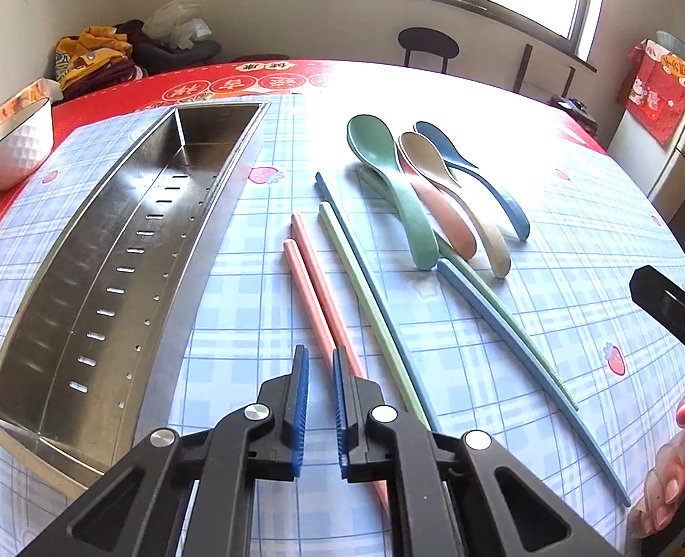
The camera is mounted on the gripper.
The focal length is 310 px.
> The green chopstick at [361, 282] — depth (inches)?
approx. 6.4 in
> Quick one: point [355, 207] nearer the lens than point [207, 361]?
no
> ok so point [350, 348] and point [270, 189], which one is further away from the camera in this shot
point [270, 189]
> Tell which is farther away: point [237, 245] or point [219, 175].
point [237, 245]
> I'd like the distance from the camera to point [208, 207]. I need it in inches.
approx. 5.4 in
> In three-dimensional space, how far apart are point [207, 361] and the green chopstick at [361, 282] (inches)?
approx. 3.5 in
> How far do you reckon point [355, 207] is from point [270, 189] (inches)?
approx. 2.5 in
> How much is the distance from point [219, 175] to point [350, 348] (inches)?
approx. 4.5 in
